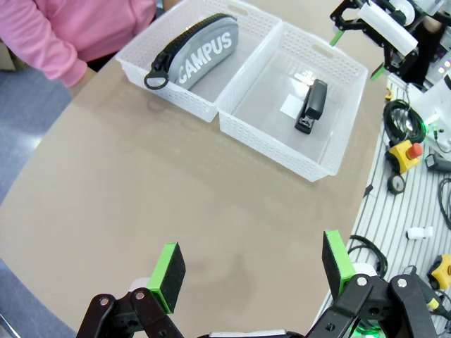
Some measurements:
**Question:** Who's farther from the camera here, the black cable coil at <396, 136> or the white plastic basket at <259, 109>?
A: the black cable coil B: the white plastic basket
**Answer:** A

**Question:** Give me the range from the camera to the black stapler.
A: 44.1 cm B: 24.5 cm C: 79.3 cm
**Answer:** A

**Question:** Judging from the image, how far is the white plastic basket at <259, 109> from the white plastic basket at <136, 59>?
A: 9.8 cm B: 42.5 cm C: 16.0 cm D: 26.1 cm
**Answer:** D

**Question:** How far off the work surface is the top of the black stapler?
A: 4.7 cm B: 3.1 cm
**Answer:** A

